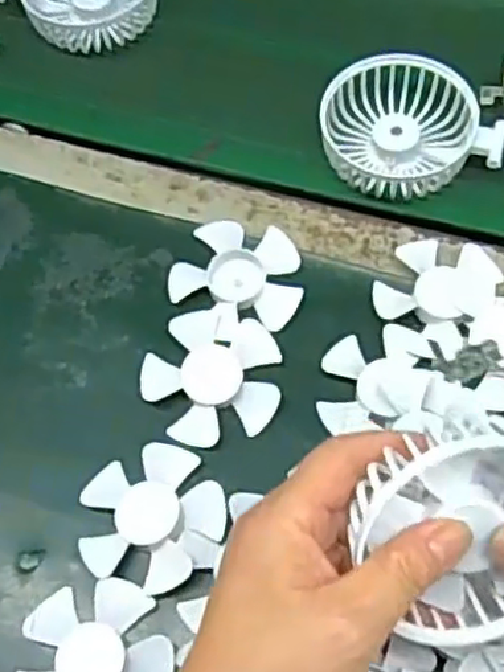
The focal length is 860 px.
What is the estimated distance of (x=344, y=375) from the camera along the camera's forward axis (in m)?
0.454

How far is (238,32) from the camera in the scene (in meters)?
0.605

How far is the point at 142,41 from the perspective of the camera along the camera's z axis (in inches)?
23.27

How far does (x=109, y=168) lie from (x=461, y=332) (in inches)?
9.43

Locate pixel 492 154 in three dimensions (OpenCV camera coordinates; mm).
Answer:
(141, -107, 503)

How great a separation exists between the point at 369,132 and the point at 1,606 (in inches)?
13.42

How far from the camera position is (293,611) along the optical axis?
288mm

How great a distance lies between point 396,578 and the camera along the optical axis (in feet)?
0.981

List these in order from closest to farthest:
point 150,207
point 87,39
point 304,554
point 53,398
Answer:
point 304,554 → point 53,398 → point 150,207 → point 87,39

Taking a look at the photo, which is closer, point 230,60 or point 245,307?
point 245,307

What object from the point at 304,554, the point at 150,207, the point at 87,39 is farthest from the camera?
the point at 87,39

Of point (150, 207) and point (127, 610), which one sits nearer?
point (127, 610)

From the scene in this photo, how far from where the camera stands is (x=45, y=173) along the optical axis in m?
0.534

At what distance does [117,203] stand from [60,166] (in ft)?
0.160

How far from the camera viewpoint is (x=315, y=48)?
2.010 ft

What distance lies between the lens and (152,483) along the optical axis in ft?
1.414

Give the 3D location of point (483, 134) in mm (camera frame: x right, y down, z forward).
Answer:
(137, -119, 507)

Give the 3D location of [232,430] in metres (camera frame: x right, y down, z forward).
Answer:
(-0.010, 0.049, 0.448)

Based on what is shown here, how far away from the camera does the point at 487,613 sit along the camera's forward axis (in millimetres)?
341

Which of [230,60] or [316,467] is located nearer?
[316,467]

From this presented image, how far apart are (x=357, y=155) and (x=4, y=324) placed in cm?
23.5

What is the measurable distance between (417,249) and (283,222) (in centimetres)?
8.0

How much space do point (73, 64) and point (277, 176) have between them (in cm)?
17.2
